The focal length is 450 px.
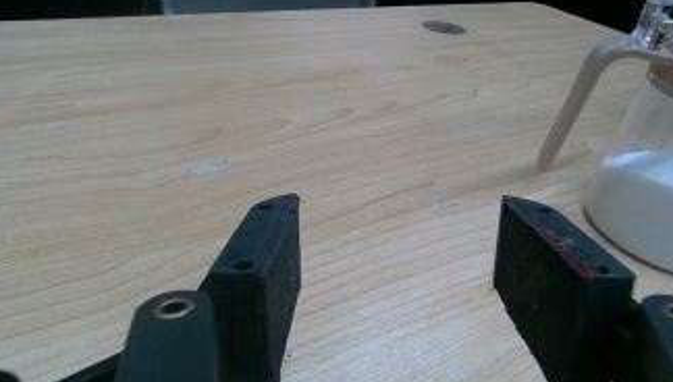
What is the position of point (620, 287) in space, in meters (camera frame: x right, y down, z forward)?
(0.043, 0.015, 0.066)

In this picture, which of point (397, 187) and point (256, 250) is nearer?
point (256, 250)

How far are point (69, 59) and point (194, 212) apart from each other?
0.698ft

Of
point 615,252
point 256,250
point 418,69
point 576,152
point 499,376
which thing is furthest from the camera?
point 418,69

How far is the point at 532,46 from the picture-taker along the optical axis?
479mm

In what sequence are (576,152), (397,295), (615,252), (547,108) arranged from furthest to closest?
(547,108) > (576,152) > (615,252) > (397,295)

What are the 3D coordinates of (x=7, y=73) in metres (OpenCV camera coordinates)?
(-0.220, -0.078, 0.311)

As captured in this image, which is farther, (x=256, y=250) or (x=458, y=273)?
(x=458, y=273)

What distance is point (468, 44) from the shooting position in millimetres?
461

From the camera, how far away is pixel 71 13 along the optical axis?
132.5 centimetres

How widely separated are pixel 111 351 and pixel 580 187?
0.248 m

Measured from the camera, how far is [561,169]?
10.74 inches

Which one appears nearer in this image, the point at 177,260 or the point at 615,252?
the point at 177,260

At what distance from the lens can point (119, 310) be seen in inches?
6.47

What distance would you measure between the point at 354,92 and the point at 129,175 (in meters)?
0.172

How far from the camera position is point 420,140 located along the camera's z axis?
11.28 inches

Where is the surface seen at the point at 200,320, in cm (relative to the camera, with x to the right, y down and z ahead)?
(-1.9, 1.8, 6.4)

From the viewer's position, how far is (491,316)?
17.5 cm

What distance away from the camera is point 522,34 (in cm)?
51.4

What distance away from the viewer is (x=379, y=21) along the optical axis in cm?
49.8

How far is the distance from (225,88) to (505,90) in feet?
0.732

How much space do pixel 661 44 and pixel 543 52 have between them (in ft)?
1.009

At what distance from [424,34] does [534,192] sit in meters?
0.281
